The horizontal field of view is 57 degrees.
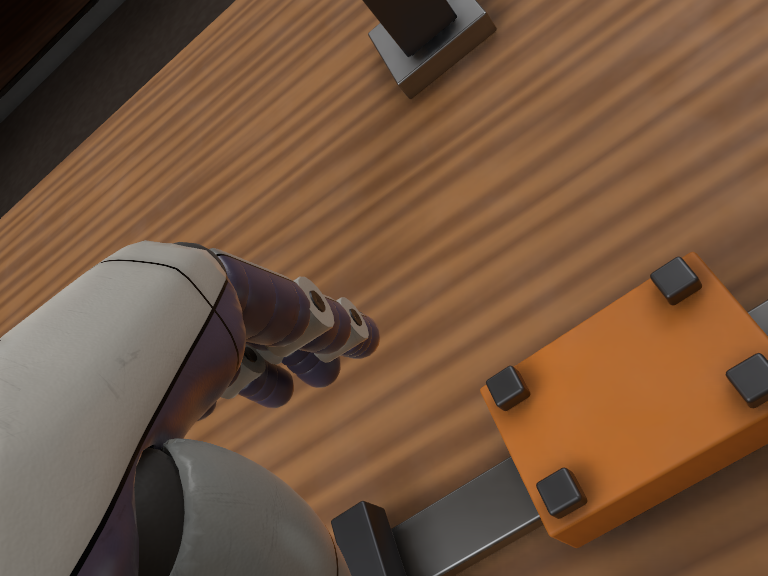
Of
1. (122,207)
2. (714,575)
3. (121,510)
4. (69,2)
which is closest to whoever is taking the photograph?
(121,510)

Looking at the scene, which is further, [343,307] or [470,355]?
[470,355]

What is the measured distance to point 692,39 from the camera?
0.431 m

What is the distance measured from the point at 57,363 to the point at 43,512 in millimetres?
25

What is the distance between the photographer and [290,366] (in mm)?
223

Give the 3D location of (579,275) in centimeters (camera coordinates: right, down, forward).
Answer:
(11.2, -0.7, 40.4)

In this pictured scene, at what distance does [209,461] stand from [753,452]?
292 millimetres

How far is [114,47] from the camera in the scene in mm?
3167

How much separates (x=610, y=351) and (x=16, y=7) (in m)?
3.606

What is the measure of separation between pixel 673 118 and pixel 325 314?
1.028ft

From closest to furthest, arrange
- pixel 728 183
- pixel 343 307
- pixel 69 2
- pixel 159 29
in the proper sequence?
pixel 343 307, pixel 728 183, pixel 159 29, pixel 69 2

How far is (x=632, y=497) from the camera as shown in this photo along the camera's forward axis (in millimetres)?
296

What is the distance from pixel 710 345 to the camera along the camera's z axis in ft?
0.979

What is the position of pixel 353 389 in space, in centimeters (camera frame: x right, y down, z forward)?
(-2.0, 6.6, 46.1)

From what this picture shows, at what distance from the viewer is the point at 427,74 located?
21.40 inches

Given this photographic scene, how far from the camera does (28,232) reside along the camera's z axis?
855 mm

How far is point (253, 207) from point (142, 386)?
20.74 inches

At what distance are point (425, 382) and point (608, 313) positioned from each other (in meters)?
0.136

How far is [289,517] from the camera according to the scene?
0.102 meters

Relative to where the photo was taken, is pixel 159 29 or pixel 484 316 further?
pixel 159 29

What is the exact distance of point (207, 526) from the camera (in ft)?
0.304

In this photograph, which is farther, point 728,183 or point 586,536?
point 728,183

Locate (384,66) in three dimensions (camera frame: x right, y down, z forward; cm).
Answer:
(0.0, -18.7, 59.6)
